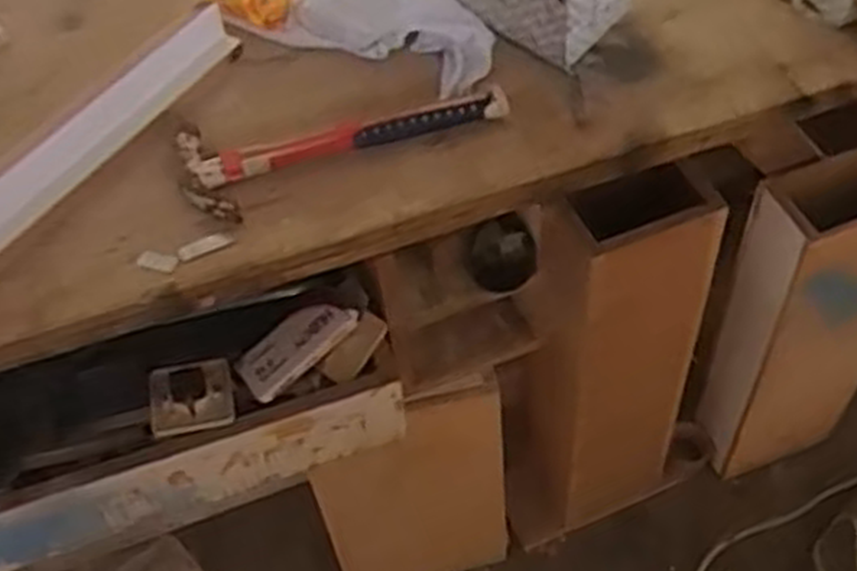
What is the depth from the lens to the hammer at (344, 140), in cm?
95.3
